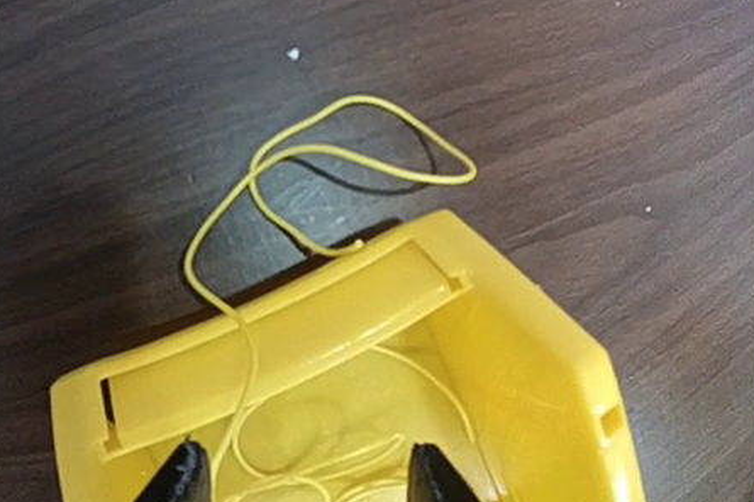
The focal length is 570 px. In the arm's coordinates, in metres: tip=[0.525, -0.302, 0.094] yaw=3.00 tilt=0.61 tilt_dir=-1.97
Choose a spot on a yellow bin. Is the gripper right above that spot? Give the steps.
Yellow bin: at (429, 294)
Spot straight below the gripper: (265, 387)
Offset right in the picture ≈ 0.037 m
Offset up in the picture ≈ 0.031 m
Picture right, in the arm's axes = (cos(yaw), sin(yaw)) = (cos(3.00), sin(3.00)) = (-0.990, 0.141)
Picture up, in the arm's axes = (-sin(yaw), cos(yaw)) = (-0.141, -0.990)
Move = offset right * picture right + offset up * picture up = 0.037 * (-0.990, 0.141) + 0.031 * (-0.141, -0.990) = (-0.041, -0.025) m
Target = tip + move = (0.525, -0.302) + (-0.041, -0.025) = (0.484, -0.327) m
Length of the move = sqrt((-0.041)^2 + (-0.025)^2) = 0.048 m
Lined up (within 0.02 m)? 0.048 >= 0.02, so no
